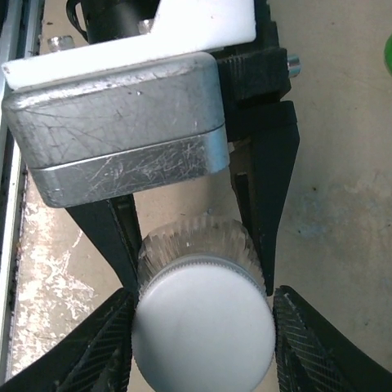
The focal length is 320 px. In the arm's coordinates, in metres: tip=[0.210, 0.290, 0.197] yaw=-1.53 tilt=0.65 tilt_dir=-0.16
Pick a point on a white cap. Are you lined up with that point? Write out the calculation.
White cap: pixel (203, 327)
Spot straight below the gripper: (204, 303)
Offset right in the picture ≈ -0.002 m
Offset up in the picture ≈ -0.005 m
Picture right, in the arm's axes = (cos(yaw), sin(yaw)) = (cos(-1.53), sin(-1.53)) = (0.041, -0.999)
Picture up, in the arm's axes = (-sin(yaw), cos(yaw)) = (0.999, 0.041)
Move = offset right × picture right + offset up × picture up = -0.002 × (0.041, -0.999) + (-0.005) × (0.999, 0.041) = (-0.005, 0.002) m
New position = tip + move = (0.210, 0.290) + (-0.005, 0.002) = (0.205, 0.292) m
Length of the move = √((-0.005)² + 0.002²) = 0.005 m
Lined up (within 0.02 m)? 0.005 < 0.02, so yes
